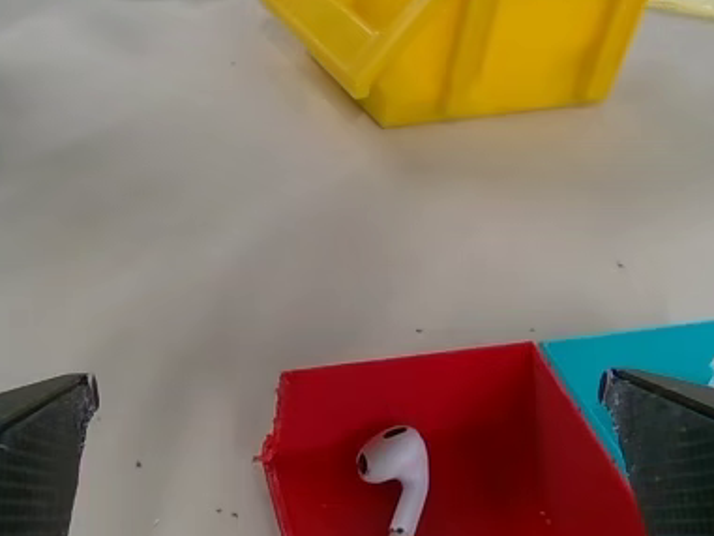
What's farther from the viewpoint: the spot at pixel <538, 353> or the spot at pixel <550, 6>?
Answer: the spot at pixel <550, 6>
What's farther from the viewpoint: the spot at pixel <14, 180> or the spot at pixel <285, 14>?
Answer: the spot at pixel <285, 14>
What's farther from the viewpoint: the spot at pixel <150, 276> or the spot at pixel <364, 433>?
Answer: the spot at pixel <150, 276>
